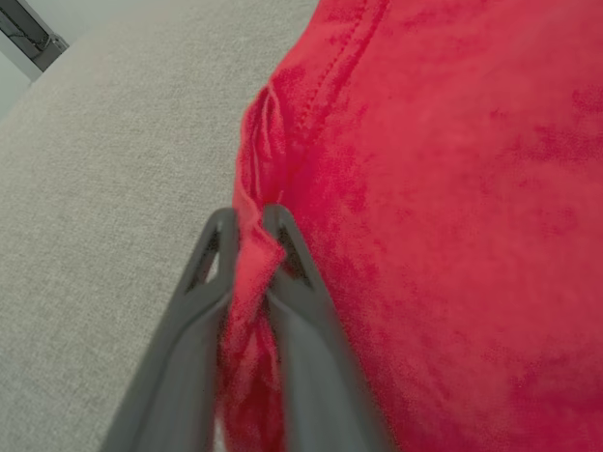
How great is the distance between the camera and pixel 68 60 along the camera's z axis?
1.526ft

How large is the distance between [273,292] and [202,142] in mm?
186

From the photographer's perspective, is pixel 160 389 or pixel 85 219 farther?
pixel 85 219

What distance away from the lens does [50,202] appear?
289 millimetres

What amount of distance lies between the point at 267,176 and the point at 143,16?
384mm

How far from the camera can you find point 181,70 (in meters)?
0.314

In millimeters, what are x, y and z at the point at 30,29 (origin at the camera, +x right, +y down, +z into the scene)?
(-645, -469, 1028)

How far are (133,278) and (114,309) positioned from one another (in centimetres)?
1.6

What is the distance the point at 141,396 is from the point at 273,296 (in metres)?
0.026

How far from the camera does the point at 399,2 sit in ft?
0.458

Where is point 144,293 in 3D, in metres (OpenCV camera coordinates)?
(-0.069, 0.030, 0.207)

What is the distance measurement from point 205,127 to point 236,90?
0.029 meters

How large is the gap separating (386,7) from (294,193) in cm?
6.1

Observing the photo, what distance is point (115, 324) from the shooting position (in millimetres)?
205

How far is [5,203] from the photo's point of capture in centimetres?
31.9

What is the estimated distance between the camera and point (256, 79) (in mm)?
264

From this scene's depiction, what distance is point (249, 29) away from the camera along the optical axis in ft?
1.012

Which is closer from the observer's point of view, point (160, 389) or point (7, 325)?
point (160, 389)

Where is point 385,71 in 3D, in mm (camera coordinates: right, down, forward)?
(23, -43, 136)

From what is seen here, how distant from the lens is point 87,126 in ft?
1.075
